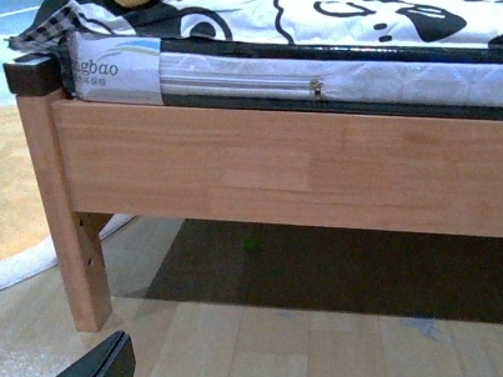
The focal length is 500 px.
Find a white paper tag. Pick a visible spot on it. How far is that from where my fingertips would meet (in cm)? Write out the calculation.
Where the fingertips would meet: at (329, 354), depth: about 10.2 cm
White paper tag: at (115, 68), depth: about 64.1 cm
Ahead = object depth - fingertip depth = 64.1 - 10.2 = 53.9 cm
Right of the fingertips: about -22.9 cm
Down from the fingertips: about -25.6 cm
Total distance = sqrt(ahead^2 + right^2 + down^2) = sqrt(53.9^2 + (-22.9)^2 + (-25.6)^2) = 63.9 cm
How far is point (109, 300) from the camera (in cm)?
89.0
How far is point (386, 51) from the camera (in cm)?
61.2
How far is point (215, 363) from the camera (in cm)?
81.7
